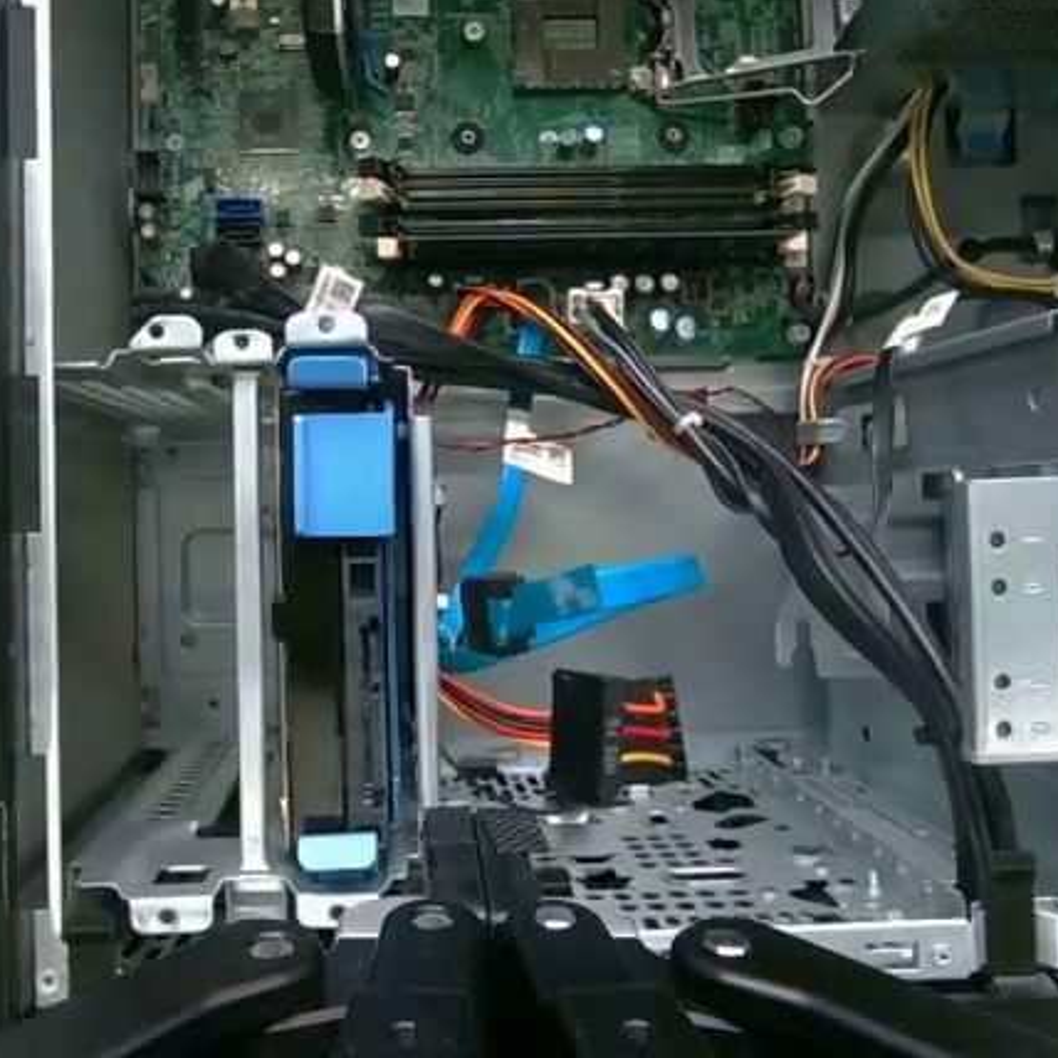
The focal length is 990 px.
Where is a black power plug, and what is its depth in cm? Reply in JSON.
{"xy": [611, 737], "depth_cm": 18.3}
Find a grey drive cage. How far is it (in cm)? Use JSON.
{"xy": [186, 614], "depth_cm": 36.1}
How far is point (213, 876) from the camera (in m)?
0.216
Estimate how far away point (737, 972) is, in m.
0.103
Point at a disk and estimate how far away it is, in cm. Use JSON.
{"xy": [342, 639], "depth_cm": 21.3}
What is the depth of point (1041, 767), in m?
0.231
